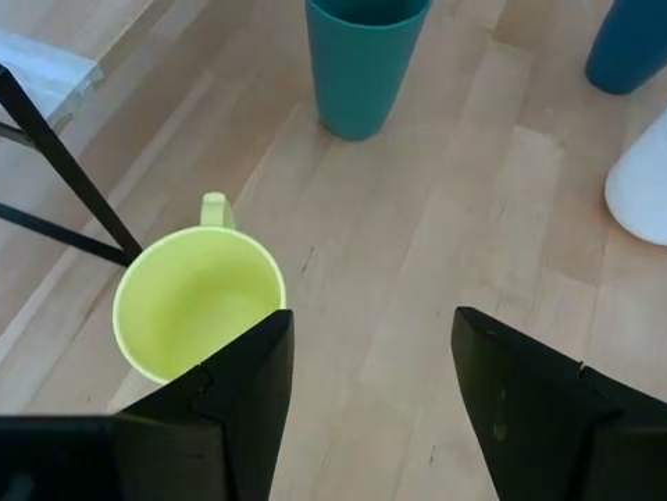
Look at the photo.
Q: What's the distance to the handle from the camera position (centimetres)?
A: Approximately 26.1 cm
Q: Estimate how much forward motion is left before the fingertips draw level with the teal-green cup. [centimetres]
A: Approximately 20.6 cm
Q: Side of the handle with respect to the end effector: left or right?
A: Left
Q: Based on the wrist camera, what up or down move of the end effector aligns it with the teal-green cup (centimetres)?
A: Up: 9.0 cm
